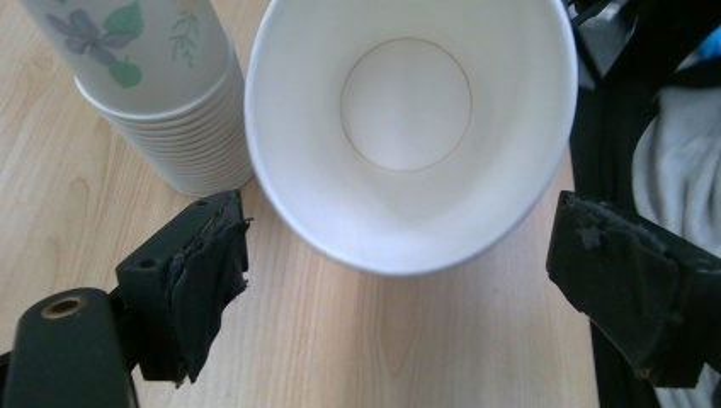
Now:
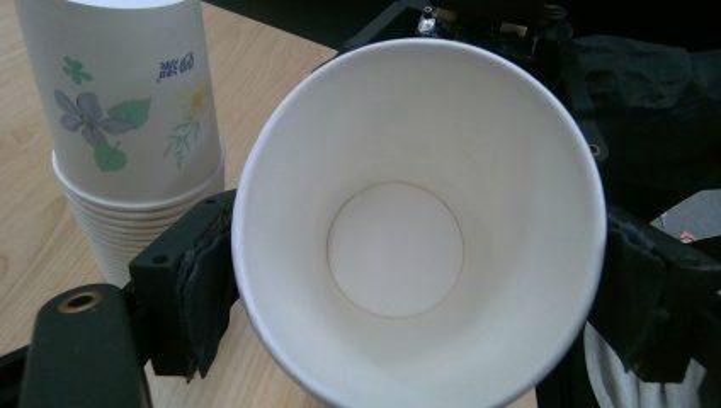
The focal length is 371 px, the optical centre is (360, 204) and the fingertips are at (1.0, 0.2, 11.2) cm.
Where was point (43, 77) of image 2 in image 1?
[29, 2]
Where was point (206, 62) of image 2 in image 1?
out of view
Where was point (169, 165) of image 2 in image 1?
[181, 68]
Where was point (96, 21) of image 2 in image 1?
out of view
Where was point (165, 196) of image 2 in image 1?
[191, 98]
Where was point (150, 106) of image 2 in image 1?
[140, 9]
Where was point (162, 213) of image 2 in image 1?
[193, 115]
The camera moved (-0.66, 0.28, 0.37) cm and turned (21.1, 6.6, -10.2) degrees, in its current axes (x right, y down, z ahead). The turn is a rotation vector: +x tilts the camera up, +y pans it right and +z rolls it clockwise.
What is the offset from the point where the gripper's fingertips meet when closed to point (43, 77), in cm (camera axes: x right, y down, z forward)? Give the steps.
Match in image 1: (29, 2)
Lens distortion: small, but the point shifts too little to triangulate reliably
Estimated depth ≈ 12.0 cm
Right of the camera ≈ -10.4 cm
Down from the camera ≈ -4.2 cm
From the fingertips = (right, down, depth) - fingertips = (-10.4, -4.2, 12.0) - (1.0, 0.2, 11.2) = (-11.4, -4.4, 0.8) cm
Would the fingertips close on that exact spot? no
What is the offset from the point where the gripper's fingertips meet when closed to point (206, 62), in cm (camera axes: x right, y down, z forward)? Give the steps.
Match in image 1: out of view, so can't triangulate
Estimated depth ≈ 14.3 cm
Right of the camera = (x - centre x) · depth / focal length = (206 - 360) · 14.3 / 371 = -5.9 cm
Down from the camera = (y - centre y) · depth / focal length = (62 - 204) · 14.3 / 371 = -5.5 cm
From the fingertips = (right, down, depth) - fingertips = (-5.9, -5.5, 14.3) - (1.0, 0.2, 11.2) = (-6.9, -5.7, 3.1) cm
Would the fingertips close on that exact spot? no
